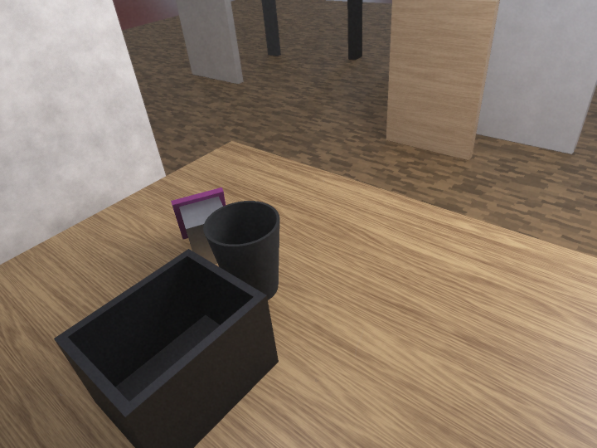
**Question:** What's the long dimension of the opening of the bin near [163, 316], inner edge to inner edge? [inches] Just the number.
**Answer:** 5

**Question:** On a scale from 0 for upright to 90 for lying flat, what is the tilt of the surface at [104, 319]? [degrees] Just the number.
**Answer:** 0

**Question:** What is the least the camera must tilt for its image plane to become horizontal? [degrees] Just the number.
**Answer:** 54

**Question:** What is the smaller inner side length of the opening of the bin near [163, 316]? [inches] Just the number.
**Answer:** 4

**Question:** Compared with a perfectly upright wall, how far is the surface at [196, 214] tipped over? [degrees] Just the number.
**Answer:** 90

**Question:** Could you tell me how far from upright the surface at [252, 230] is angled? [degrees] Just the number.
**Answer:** 7

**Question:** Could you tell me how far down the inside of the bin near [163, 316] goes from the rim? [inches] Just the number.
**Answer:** 3

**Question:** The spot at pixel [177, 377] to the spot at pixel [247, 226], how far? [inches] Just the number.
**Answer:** 8

